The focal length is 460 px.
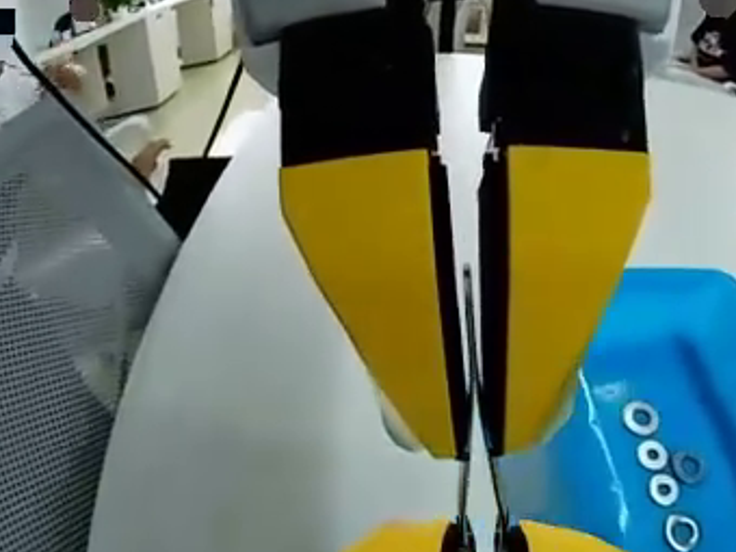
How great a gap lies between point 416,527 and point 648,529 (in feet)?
0.425

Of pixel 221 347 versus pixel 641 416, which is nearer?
pixel 641 416

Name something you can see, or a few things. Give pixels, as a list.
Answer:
- tweezers (498, 518)

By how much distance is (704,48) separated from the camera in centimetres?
154.3

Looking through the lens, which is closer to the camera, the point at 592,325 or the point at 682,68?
the point at 592,325

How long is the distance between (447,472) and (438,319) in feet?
0.489

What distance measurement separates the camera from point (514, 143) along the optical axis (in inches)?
2.26

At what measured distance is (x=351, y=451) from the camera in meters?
0.199

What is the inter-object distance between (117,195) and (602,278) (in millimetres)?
325

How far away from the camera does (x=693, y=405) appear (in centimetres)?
18.8

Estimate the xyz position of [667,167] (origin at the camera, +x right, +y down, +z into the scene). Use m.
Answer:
(0.301, -0.121, 0.392)

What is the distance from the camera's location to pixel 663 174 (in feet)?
1.250

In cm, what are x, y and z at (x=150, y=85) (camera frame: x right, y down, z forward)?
(-165.3, -136.6, 286.7)

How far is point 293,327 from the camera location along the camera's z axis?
0.261m

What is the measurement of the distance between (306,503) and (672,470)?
17.0 centimetres

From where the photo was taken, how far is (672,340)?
217 mm

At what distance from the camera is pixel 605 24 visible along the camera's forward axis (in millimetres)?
53
